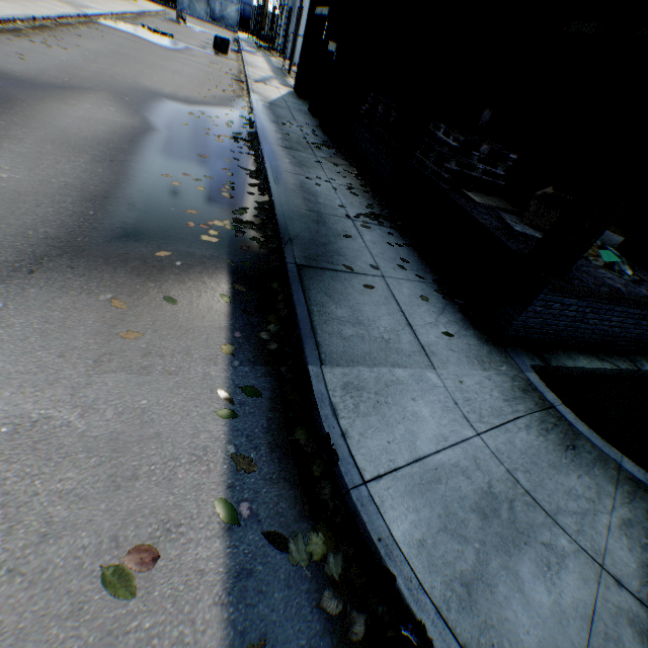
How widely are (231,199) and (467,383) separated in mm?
4805

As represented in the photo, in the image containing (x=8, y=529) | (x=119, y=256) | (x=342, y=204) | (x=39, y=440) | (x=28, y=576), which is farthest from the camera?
(x=342, y=204)

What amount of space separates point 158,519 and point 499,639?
7.16ft

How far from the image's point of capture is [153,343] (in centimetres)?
301

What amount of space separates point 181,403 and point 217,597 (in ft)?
4.39

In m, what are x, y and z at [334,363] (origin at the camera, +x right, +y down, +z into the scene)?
(0.11, 0.40, 3.21)

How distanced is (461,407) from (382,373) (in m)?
0.86

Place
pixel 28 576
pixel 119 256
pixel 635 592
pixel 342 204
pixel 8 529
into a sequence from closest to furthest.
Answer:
pixel 28 576 < pixel 8 529 < pixel 635 592 < pixel 119 256 < pixel 342 204

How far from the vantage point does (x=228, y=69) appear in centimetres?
1750

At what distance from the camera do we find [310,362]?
3.12 m

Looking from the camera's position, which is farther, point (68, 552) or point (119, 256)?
point (119, 256)

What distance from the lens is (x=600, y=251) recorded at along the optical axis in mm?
5781

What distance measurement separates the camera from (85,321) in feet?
9.75

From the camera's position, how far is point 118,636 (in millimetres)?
1638

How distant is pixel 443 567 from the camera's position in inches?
83.7

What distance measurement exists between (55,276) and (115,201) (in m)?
1.85

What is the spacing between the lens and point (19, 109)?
5953 millimetres

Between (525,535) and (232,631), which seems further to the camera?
(525,535)

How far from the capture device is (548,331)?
4.39 meters

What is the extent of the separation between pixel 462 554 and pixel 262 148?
850cm

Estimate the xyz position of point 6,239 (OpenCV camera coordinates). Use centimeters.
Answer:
(-338, -90, 345)

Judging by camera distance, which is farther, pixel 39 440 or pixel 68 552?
pixel 39 440

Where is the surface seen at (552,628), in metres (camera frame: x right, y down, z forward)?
(1.44, 1.92, 2.04)
